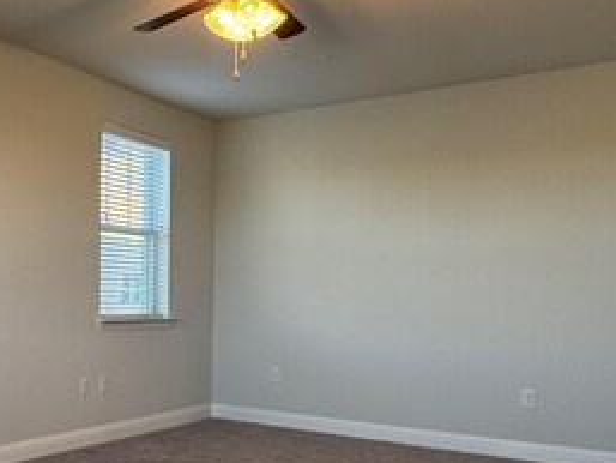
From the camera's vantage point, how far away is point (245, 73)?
5134mm

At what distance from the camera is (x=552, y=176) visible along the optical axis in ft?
17.7

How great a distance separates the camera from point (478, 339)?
547 centimetres

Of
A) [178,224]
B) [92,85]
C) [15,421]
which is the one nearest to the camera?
[15,421]

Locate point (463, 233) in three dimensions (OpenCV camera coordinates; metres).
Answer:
(1.02, 0.04, 5.59)

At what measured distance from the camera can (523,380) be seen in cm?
532

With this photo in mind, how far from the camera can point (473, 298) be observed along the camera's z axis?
5.52m

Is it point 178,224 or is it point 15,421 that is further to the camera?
point 178,224

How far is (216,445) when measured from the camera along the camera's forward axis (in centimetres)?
505

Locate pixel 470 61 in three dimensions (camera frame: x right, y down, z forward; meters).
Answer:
(0.95, -1.05, 5.12)

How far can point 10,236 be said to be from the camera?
4.25 m

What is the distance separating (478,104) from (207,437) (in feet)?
9.84

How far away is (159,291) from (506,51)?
286 centimetres

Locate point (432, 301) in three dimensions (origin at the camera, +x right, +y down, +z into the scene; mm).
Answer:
(830, 512, 5624)

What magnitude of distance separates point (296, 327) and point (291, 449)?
1.19 metres

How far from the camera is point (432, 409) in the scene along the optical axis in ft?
18.2

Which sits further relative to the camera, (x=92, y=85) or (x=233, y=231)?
(x=233, y=231)

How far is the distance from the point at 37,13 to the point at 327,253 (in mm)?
2977

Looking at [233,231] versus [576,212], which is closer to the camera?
[576,212]

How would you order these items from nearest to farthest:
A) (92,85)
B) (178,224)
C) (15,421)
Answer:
(15,421)
(92,85)
(178,224)

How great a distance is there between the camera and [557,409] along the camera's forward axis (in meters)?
5.24

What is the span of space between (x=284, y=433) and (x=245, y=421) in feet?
1.63

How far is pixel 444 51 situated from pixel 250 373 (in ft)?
9.38
